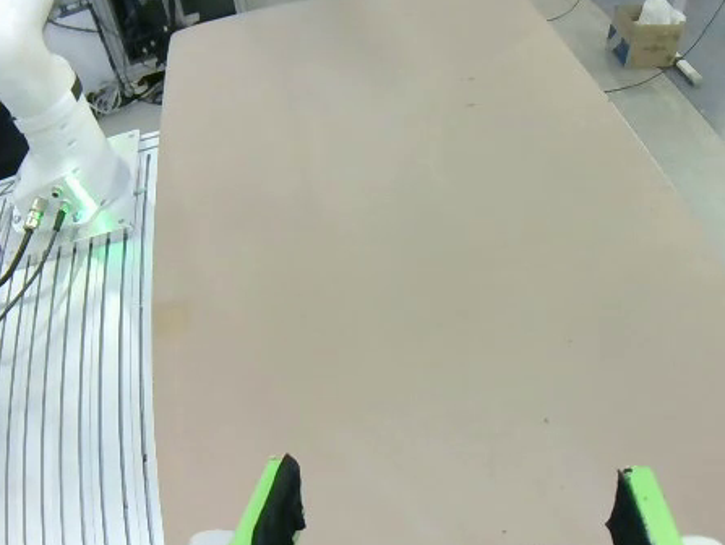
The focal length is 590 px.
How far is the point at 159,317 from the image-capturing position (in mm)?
586

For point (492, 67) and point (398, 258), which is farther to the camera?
point (492, 67)

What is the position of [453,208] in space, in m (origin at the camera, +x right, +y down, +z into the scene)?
(0.098, -0.070, 0.630)

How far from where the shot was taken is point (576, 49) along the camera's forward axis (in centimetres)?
233.4

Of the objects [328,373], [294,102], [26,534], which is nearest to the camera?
[328,373]

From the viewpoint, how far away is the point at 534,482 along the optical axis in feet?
1.461

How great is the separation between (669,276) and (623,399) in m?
0.156

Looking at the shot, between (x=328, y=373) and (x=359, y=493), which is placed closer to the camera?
(x=359, y=493)

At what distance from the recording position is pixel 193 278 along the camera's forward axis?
611mm

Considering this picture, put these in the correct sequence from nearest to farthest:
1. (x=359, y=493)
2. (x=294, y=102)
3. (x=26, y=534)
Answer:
(x=359, y=493), (x=26, y=534), (x=294, y=102)

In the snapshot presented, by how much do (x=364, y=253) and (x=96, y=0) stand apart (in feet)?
6.994

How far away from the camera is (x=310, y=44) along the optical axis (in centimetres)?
85.7

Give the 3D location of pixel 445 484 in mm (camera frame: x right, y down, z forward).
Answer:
(66, 174, 454)

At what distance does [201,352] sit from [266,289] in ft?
0.304

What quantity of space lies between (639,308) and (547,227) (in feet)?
0.437

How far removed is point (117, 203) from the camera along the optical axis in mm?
884

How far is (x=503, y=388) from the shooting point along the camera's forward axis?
0.499m

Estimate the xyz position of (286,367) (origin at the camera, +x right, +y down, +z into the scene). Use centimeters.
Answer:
(-7.2, 8.8, 53.6)

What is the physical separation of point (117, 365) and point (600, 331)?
0.591 meters

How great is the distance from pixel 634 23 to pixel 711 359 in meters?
2.077

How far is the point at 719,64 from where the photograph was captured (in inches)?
87.18

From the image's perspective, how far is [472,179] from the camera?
2.143ft

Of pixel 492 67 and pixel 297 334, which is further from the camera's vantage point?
pixel 492 67
